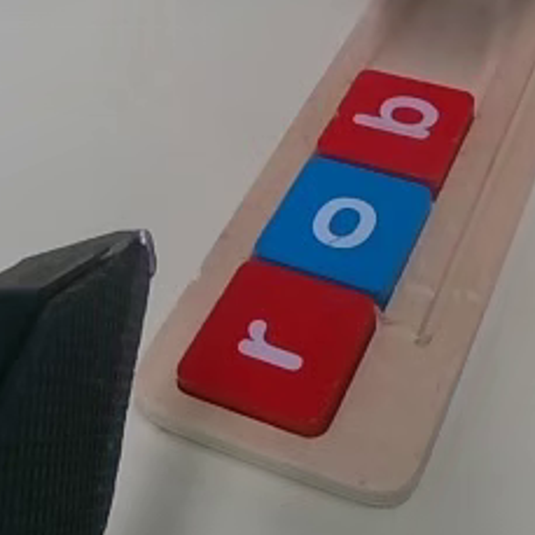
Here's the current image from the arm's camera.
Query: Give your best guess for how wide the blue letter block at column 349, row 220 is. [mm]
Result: roughly 32 millimeters
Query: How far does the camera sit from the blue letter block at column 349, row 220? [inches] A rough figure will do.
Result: roughly 8 inches
